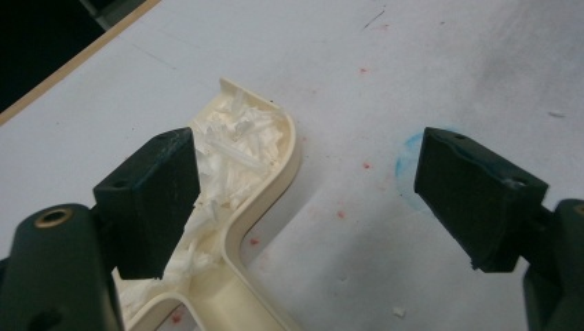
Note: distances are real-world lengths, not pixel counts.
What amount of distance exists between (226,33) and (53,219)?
0.814ft

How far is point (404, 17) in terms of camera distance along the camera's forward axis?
0.682ft

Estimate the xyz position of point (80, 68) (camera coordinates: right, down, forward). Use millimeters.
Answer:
(-242, -111, 338)

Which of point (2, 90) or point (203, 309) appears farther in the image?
point (2, 90)

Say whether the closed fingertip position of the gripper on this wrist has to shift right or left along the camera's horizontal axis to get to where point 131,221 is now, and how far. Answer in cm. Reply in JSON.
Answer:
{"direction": "left", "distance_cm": 4.2}

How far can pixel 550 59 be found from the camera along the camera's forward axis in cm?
15.3

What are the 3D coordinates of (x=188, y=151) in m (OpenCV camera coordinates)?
(-0.033, -0.005, 0.095)

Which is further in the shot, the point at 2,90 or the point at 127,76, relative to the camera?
the point at 2,90

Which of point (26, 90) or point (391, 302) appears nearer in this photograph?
point (391, 302)

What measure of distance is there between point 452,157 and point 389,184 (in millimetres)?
60

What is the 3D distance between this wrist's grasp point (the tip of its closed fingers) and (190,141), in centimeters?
3.9

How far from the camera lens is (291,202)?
6.17 inches

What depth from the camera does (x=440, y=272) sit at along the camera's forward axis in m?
0.12

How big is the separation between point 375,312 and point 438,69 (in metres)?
0.14

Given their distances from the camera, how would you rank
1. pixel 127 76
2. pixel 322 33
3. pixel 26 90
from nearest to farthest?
pixel 322 33 < pixel 127 76 < pixel 26 90

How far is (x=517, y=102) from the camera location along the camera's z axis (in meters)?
0.15

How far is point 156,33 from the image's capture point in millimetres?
324

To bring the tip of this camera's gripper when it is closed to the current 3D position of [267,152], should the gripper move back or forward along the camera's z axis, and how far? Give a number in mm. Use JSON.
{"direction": "forward", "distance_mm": 49}

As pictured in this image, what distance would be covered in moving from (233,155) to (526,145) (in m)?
0.14

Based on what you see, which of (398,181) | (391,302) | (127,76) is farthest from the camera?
(127,76)

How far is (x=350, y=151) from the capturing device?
16.2 cm

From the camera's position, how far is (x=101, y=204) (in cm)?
6.8

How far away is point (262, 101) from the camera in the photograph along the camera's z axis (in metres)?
0.18

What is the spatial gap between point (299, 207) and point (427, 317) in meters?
0.07

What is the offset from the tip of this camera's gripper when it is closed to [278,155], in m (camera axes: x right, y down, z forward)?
(-0.012, -0.001, 0.049)

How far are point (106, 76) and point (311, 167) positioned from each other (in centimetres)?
26.4

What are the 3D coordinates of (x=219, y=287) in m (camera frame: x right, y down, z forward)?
(-0.035, 0.058, 0.143)
